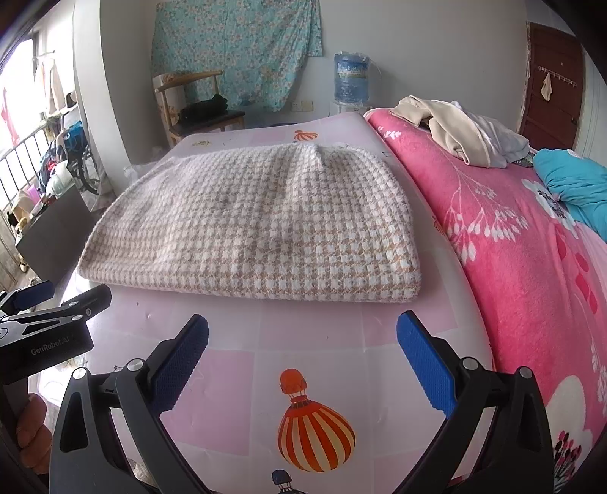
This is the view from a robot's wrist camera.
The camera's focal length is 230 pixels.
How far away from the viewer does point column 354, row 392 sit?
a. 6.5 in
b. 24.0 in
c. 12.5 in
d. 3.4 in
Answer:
a
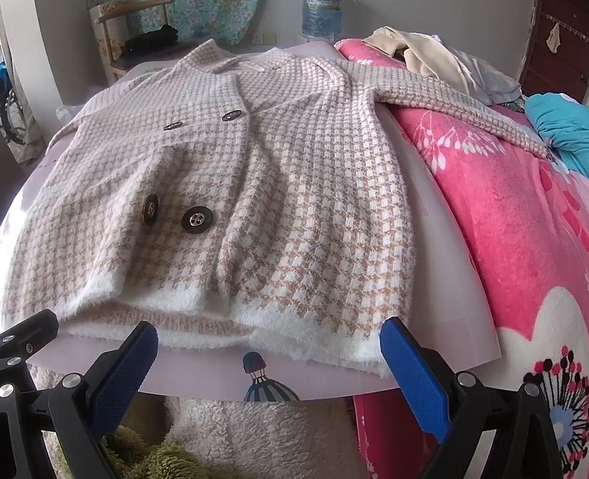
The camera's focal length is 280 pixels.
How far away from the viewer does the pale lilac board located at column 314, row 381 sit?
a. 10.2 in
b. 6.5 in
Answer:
b
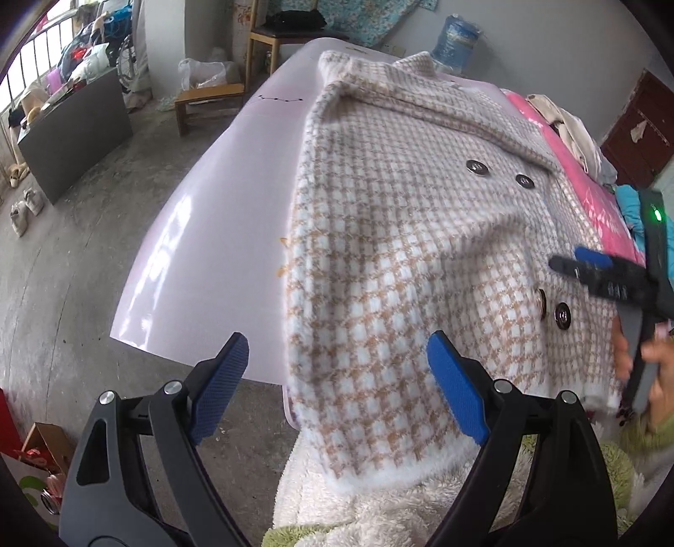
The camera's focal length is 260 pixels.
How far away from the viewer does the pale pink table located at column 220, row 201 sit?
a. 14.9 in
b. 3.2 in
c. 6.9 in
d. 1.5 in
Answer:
c
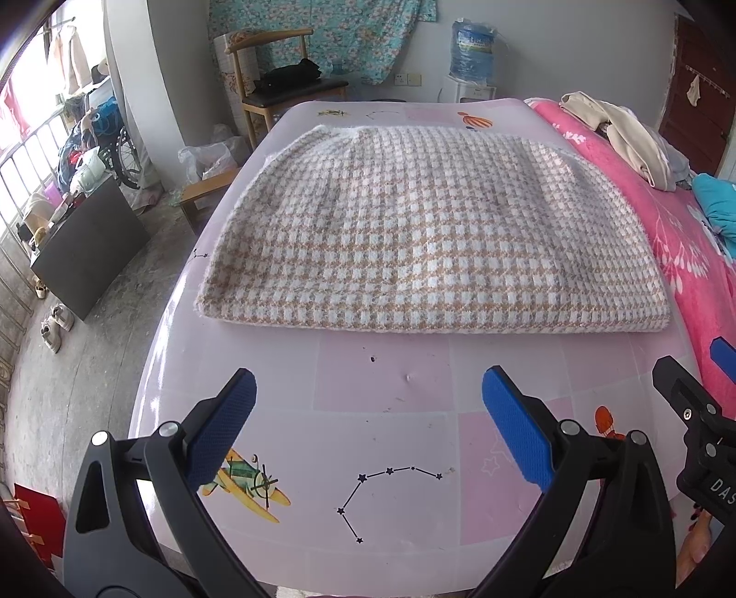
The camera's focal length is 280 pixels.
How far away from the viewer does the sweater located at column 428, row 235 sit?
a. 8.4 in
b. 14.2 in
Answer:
a
